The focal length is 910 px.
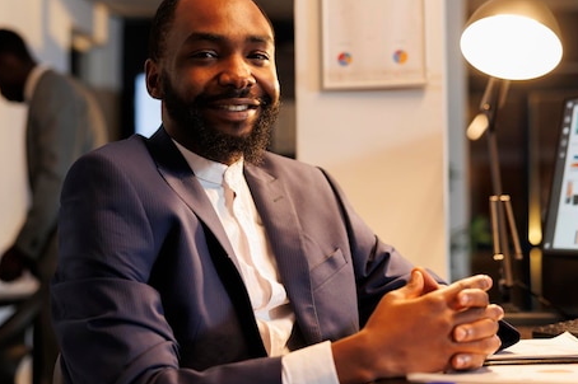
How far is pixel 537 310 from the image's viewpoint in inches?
79.8

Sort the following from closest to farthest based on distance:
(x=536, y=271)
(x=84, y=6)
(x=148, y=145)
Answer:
(x=148, y=145), (x=536, y=271), (x=84, y=6)

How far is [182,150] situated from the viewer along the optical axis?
1487mm

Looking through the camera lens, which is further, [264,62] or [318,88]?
[318,88]

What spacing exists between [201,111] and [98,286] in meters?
0.39

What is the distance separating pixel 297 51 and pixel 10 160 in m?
2.67

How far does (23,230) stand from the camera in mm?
3456

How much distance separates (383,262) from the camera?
161 centimetres

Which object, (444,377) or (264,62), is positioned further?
(264,62)

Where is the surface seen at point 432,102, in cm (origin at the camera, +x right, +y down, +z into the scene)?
(42, -26, 270)

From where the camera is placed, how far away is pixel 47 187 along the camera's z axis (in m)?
3.45

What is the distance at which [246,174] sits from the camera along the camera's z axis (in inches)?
61.0

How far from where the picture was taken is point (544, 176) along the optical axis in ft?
22.4

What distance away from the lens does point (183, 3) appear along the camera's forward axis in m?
1.45

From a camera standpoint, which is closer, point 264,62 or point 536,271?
point 264,62

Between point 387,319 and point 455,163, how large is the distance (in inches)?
179

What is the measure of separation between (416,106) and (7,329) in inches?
64.4

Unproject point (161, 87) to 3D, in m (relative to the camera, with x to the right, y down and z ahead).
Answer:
(-0.21, -0.17, 1.50)

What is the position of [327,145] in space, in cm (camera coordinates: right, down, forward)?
(11, -14, 270)

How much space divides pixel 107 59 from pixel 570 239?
5207 millimetres

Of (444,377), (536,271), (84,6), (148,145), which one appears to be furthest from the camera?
(84,6)

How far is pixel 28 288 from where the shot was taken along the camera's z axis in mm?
4810

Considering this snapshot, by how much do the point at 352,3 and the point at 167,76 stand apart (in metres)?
1.38
